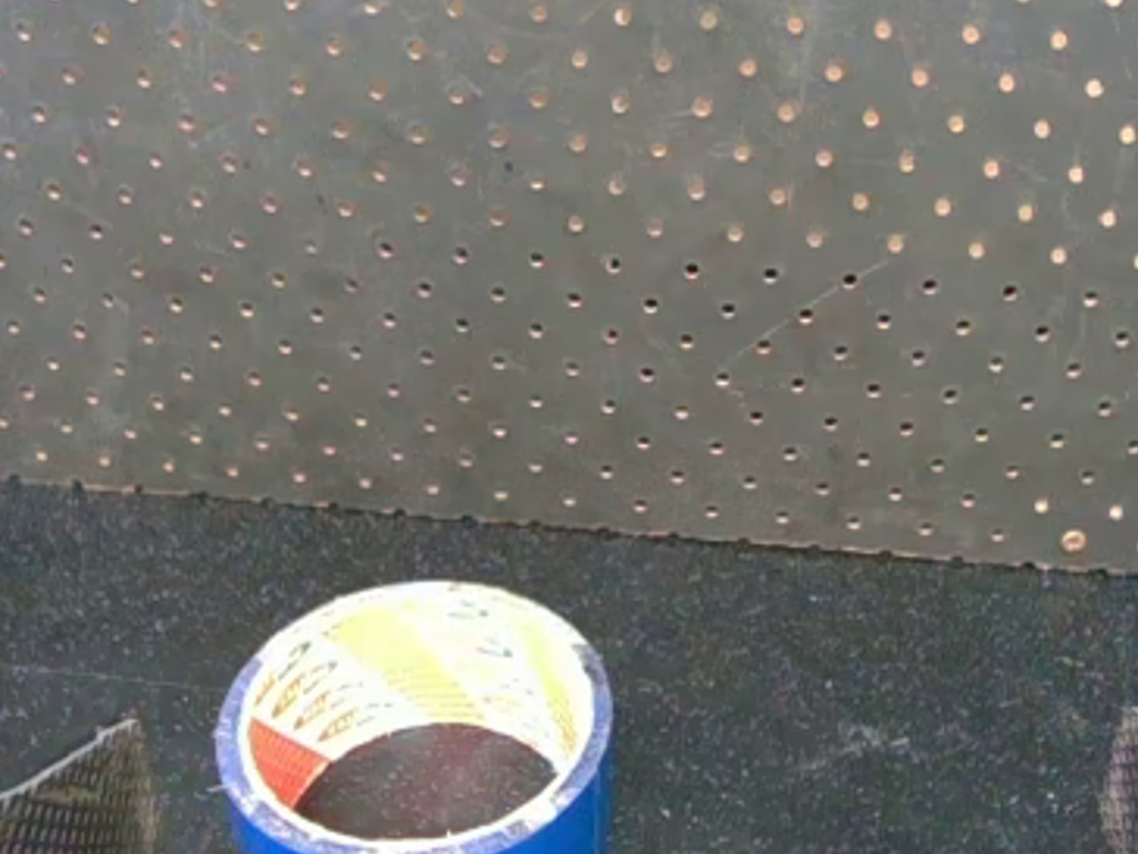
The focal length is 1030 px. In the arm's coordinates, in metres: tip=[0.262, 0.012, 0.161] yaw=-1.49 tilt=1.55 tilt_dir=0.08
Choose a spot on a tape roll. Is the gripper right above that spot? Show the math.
Tape roll: pixel (420, 658)
Where the gripper would land: below the image
Error right in the image ≈ -0.056 m
Error up in the image ≈ 0.136 m
Image right, in the arm's axes = (cos(yaw), sin(yaw)) = (cos(-1.49), sin(-1.49)) = (0.081, -0.997)
Image up, in the arm's axes = (-sin(yaw), cos(yaw)) = (0.997, 0.081)
Move = error right · image right + error up · image up = -0.056 · (0.081, -0.997) + 0.136 · (0.997, 0.081) = (0.131, 0.067) m
Goal = tip + move = (0.262, 0.012) + (0.131, 0.067) = (0.393, 0.079) m
Distance to move = √(0.131² + 0.067²) = 0.147 m
Lined up (within 0.02 m)? 0.147 ≥ 0.02, so no
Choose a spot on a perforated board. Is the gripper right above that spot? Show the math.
Perforated board: pixel (973, 201)
Where the gripper would land: below the image
Error right in the image ≈ 0.100 m
Error up in the image ≈ 0.237 m
Image right, in the arm's axes = (cos(yaw), sin(yaw)) = (cos(-1.49), sin(-1.49)) = (0.081, -0.997)
Image up, in the arm's axes = (-sin(yaw), cos(yaw)) = (0.997, 0.081)
Move = error right · image right + error up · image up = 0.100 · (0.081, -0.997) + 0.237 · (0.997, 0.081) = (0.244, -0.081) m
Goal = tip + move = (0.262, 0.012) + (0.244, -0.081) = (0.506, -0.069) m
Distance to move = √(0.244² + (-0.081)²) = 0.257 m
Lined up (within 0.02 m)? 0.257 ≥ 0.02, so no
